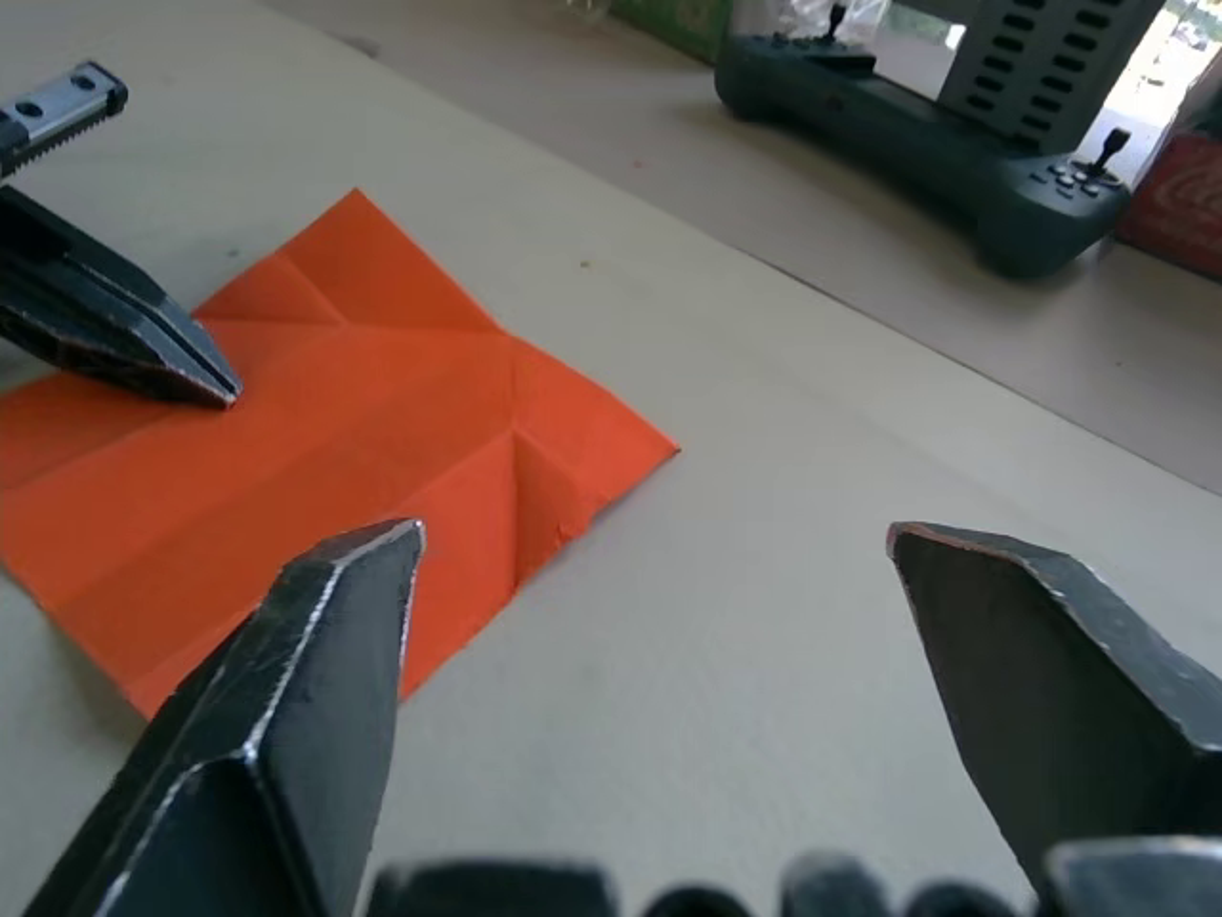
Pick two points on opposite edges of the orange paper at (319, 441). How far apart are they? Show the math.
Real size ≈ 14.0 cm
Endpoints: (88, 654), (472, 302)
Apparent size = √((472 − 88)² + (654 − 302)²) = 521 px
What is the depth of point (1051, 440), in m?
0.241
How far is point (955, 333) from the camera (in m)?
0.280
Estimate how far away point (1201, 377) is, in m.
0.283
